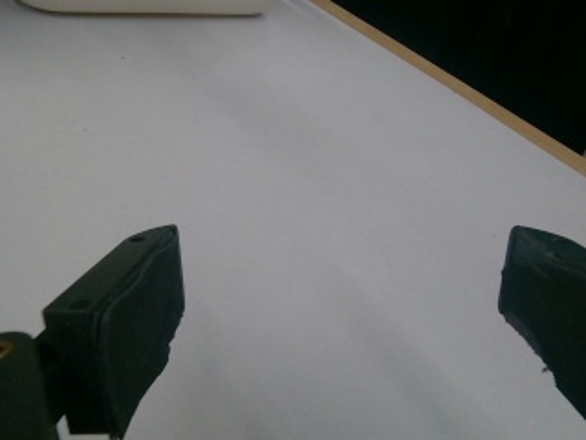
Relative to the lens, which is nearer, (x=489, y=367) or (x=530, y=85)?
(x=489, y=367)

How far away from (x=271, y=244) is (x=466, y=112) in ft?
0.907

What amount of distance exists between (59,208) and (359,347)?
0.508 feet

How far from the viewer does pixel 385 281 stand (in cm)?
20.6

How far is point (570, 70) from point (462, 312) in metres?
1.467

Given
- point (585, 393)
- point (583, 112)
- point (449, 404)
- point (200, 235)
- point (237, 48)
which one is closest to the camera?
point (585, 393)

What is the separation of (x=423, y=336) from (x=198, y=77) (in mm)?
246

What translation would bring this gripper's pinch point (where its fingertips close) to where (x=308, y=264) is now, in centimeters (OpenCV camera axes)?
(-0.5, 1.4, 9.0)

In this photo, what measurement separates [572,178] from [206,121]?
308 millimetres

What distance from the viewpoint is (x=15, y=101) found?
24.0 cm

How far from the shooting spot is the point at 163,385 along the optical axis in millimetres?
146

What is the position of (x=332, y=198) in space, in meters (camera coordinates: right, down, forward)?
(0.024, -0.013, 0.243)

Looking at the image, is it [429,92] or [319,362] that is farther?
[429,92]

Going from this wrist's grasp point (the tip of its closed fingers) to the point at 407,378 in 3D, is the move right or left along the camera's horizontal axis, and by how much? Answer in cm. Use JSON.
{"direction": "right", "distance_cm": 3.7}

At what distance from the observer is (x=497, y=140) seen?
1.163ft

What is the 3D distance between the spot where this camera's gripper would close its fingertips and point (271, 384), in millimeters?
74

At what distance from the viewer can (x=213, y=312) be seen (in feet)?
0.563

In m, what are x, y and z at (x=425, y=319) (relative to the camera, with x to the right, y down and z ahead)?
(0.066, 0.049, 0.194)

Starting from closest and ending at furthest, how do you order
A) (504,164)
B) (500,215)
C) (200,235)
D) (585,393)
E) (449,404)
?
(585,393) < (449,404) < (200,235) < (500,215) < (504,164)

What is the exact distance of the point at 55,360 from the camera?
6.3cm

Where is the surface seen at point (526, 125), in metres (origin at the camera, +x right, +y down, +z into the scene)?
(0.268, -0.108, 0.445)

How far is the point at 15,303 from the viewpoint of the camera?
15.6 centimetres

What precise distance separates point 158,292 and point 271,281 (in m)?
0.113

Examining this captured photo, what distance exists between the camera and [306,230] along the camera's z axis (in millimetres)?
219

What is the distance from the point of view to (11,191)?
0.633ft

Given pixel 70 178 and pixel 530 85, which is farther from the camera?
pixel 530 85

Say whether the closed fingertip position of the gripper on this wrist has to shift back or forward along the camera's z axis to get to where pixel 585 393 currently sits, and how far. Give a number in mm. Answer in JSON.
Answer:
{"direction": "back", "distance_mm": 45}
